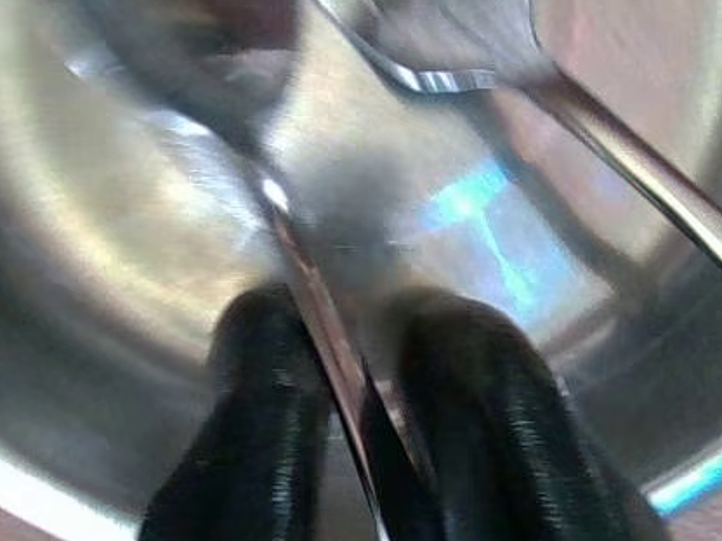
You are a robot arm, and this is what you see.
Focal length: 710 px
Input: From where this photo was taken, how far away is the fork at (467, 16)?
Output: 117 millimeters, roughly.
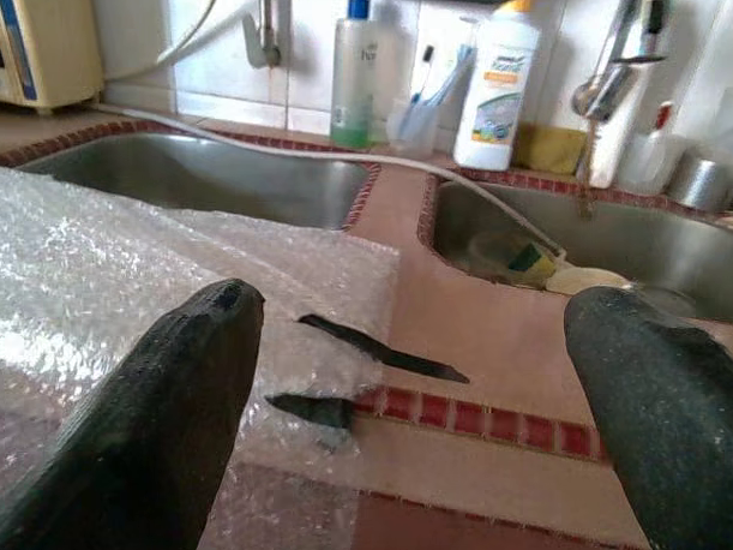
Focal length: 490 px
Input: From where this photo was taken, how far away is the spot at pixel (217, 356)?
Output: 76 millimeters, roughly.
